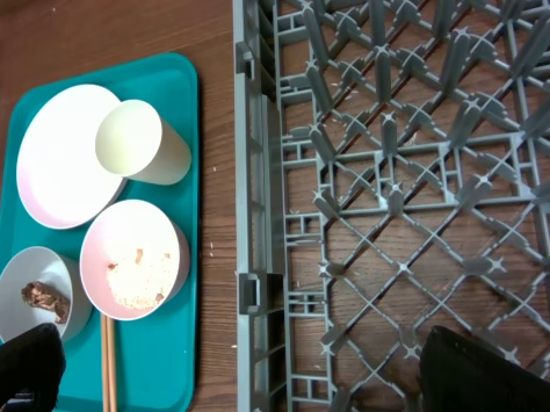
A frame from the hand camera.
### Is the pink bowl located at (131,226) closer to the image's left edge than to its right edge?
yes

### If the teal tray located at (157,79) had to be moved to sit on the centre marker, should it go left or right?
right

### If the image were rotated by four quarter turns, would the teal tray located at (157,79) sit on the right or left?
left

